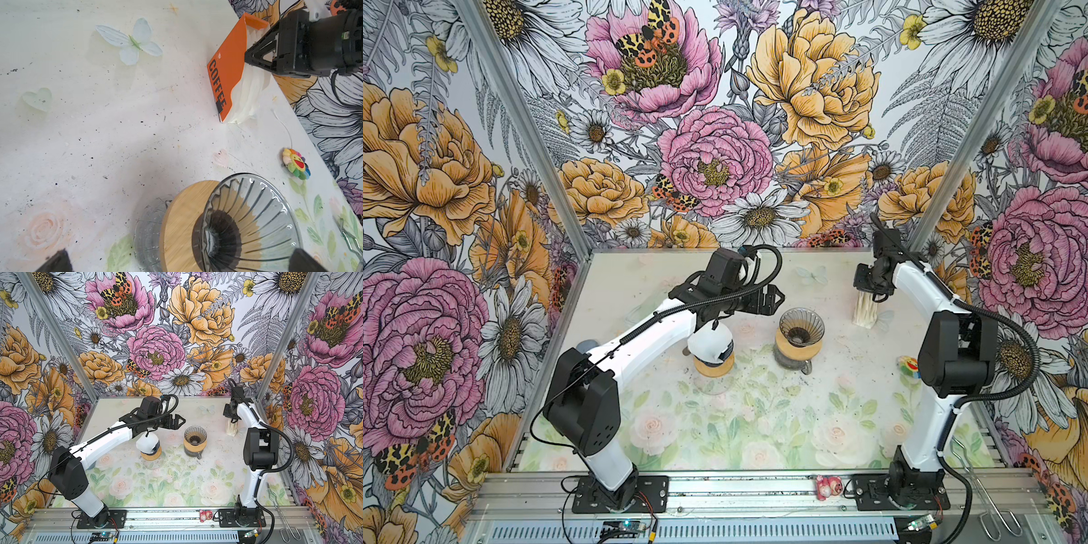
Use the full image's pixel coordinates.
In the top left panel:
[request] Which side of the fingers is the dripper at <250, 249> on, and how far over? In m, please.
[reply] Right 0.073 metres.
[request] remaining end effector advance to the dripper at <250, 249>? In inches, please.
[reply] 3.7 inches.
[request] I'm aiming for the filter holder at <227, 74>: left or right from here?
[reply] Right.
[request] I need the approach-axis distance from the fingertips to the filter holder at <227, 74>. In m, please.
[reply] 0.348 metres.
